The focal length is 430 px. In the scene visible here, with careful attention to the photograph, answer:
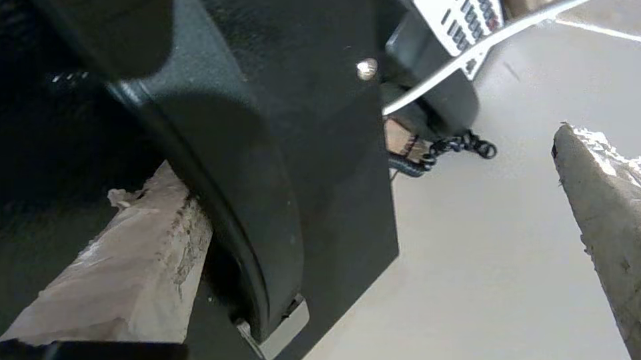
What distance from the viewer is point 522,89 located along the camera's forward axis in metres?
0.43

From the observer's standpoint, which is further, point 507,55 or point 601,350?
point 507,55

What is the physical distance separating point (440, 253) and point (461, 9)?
237mm

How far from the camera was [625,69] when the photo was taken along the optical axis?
37.4 cm

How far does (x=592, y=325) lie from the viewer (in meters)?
0.34

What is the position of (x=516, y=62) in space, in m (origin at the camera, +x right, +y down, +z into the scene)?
(0.211, -0.126, 0.442)

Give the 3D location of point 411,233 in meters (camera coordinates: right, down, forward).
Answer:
(0.100, 0.058, 0.463)

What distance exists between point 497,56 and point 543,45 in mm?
47

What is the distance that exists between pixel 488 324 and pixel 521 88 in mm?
240

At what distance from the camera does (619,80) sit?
14.76 inches

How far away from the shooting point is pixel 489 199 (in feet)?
1.39

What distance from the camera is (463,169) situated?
1.467 feet

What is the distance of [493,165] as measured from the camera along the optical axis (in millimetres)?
429

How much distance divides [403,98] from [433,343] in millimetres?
253

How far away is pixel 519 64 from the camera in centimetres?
43.9

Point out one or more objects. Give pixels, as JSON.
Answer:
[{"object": "case", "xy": [276, 89]}]

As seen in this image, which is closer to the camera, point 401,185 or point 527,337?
point 527,337
